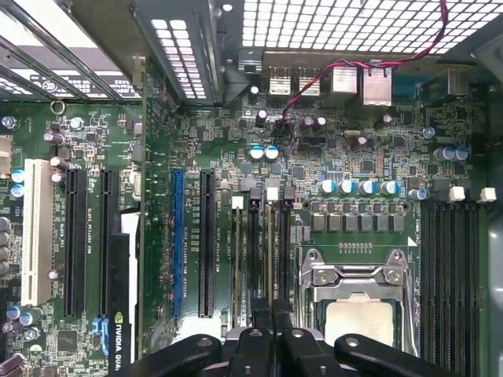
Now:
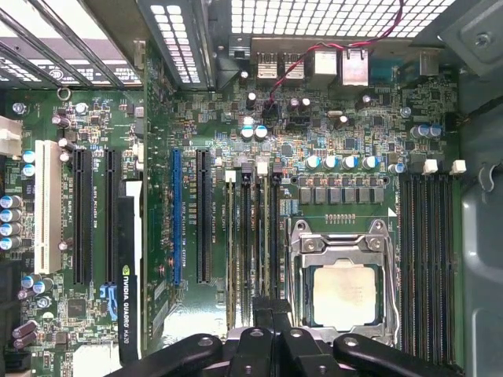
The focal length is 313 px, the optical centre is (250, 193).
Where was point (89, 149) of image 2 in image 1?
[84, 168]
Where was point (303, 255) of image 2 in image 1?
[315, 288]
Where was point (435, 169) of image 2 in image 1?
[462, 197]
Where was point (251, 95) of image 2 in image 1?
[261, 112]
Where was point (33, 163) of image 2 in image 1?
[22, 183]
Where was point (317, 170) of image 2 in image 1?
[332, 194]
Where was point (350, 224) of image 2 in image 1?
[367, 254]
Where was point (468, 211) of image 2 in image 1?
[495, 242]
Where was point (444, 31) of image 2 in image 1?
[479, 48]
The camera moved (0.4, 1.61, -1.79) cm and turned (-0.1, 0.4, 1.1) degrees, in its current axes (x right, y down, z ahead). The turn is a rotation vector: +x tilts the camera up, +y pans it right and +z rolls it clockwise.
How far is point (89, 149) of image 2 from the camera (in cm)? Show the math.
In image 1: (84, 168)
Lens distortion: small
With the camera's turn undone = (84, 168) rotated by (0.1, -0.4, -1.1) degrees = (81, 171)
Shift in y = 171 - 149 = 22 px
Pixels from centre = 171 - 193 = -22 px
Depth = (focal length × move down - pixels from centre × move ahead) / shift = (313 × 1.61 - (-22) × (-1.79)) / 22 = (503.93 - 39.38) / 22 = 464.55 / 22 = 21.1 cm
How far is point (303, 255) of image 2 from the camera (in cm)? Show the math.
In image 1: (315, 288)
Lens distortion: small
With the camera's turn undone = (315, 288) rotated by (0.1, -0.4, -1.1) degrees = (314, 286)
Shift in y = 286 - 255 = 31 px
Pixels from centre = 286 - 193 = 93 px
Depth = (focal length × move down - pixels from centre × move ahead) / shift = (313 × 1.61 - 93 × (-1.79)) / 31 = (503.93 - (-166.47)) / 31 = 670.4 / 31 = 21.6 cm
